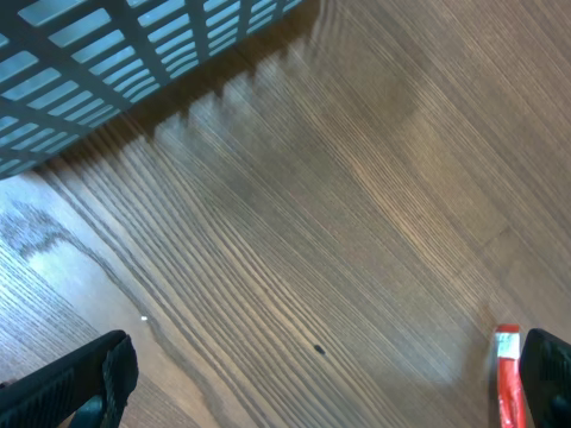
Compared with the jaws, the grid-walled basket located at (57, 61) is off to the left.
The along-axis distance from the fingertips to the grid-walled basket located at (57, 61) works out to 0.12 metres.
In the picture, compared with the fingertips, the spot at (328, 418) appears lower.
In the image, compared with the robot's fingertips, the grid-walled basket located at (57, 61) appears higher.
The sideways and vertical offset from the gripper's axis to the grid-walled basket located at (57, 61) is 0.13 metres left and 0.06 metres up.
